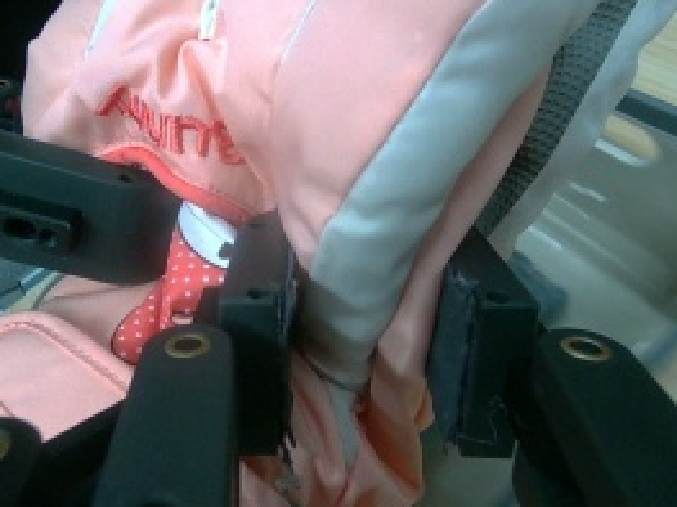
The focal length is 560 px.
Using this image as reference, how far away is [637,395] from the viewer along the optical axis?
64 millimetres

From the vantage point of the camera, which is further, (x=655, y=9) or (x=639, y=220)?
(x=639, y=220)

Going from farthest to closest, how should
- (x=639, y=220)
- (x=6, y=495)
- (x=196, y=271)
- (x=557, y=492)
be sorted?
(x=639, y=220) > (x=196, y=271) > (x=557, y=492) > (x=6, y=495)

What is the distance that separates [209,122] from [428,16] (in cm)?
3.9

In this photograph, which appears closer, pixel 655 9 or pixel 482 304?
pixel 482 304

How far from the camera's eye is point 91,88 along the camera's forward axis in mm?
94

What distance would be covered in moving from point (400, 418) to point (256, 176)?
44 mm

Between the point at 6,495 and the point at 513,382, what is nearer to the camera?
the point at 6,495

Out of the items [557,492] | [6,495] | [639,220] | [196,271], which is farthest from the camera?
[639,220]

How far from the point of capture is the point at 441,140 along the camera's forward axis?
2.55 inches

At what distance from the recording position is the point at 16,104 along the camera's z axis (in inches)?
5.05

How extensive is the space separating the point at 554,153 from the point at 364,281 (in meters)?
0.05

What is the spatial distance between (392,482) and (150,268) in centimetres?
5.3

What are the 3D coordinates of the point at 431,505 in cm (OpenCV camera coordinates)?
(4.0, 11.0, 25.1)

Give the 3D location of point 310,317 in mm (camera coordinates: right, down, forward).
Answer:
(-4, 10, 84)

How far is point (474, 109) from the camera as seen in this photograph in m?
0.06

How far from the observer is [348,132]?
2.68 inches

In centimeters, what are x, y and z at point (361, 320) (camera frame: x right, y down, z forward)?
(0.3, 1.0, 8.3)

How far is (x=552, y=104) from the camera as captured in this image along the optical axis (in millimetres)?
99

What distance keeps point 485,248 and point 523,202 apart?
0.81 inches

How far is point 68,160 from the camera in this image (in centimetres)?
10.1

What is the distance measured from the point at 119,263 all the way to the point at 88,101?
0.03 meters

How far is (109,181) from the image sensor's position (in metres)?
0.09
